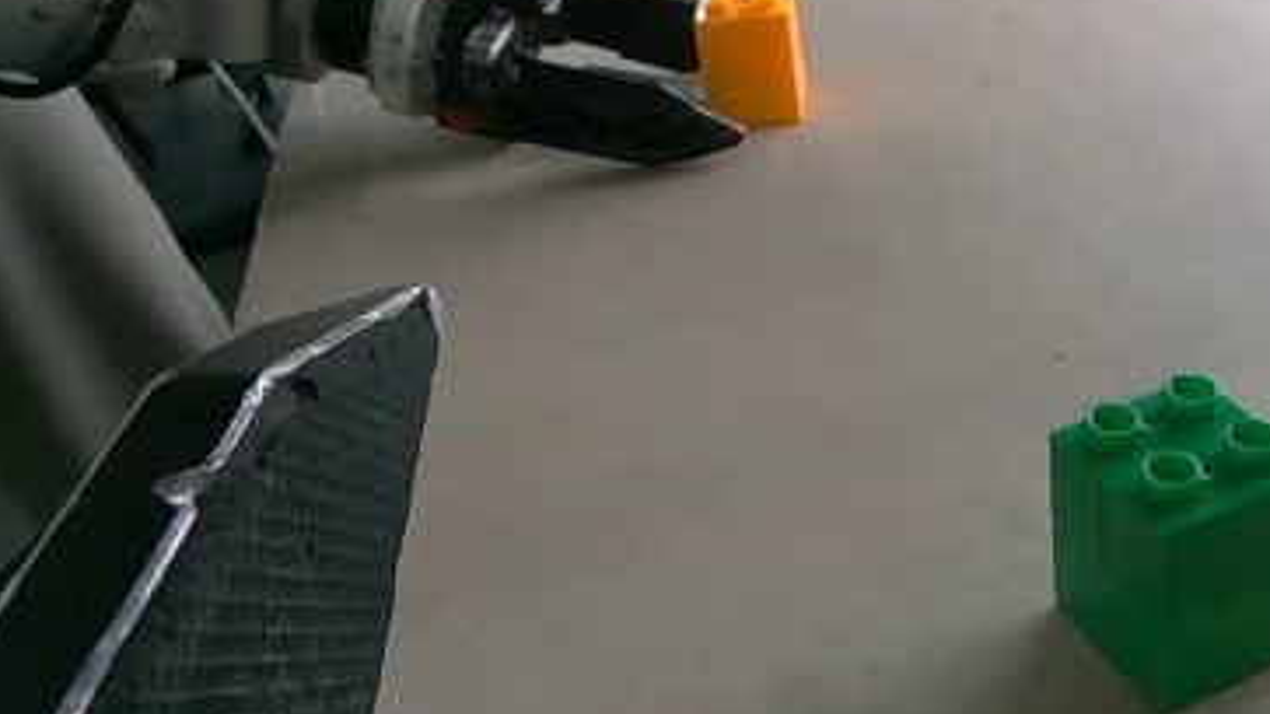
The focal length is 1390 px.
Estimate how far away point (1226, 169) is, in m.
0.37
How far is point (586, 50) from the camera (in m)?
0.52
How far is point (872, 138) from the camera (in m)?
0.42
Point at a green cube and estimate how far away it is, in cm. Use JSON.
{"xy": [1184, 502], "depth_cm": 20.5}
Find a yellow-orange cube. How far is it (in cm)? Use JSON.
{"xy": [746, 22], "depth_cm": 43.0}
